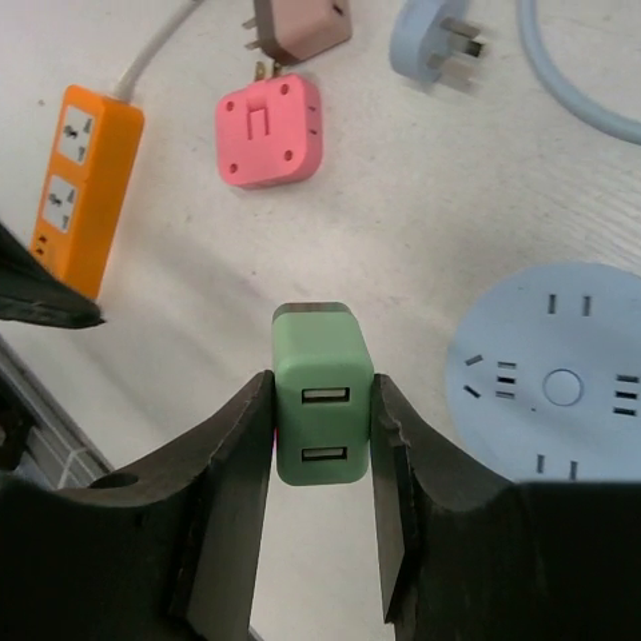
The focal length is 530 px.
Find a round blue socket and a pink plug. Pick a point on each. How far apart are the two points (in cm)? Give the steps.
Round blue socket: pixel (578, 373), depth ~ 20.5 cm
Pink plug: pixel (270, 120), depth ~ 29.0 cm
Gap across the image ~ 18.9 cm
Depth gap = 29.0 - 20.5 = 8.5 cm
Straight-line distance = sqrt(gap across the image**2 + depth gap**2) = sqrt(18.9**2 + 8.5**2) = 20.7 cm
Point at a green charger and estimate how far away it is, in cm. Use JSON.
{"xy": [323, 363], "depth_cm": 13.3}
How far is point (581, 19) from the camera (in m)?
0.223
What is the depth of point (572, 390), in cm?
20.6
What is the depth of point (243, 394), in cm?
12.4
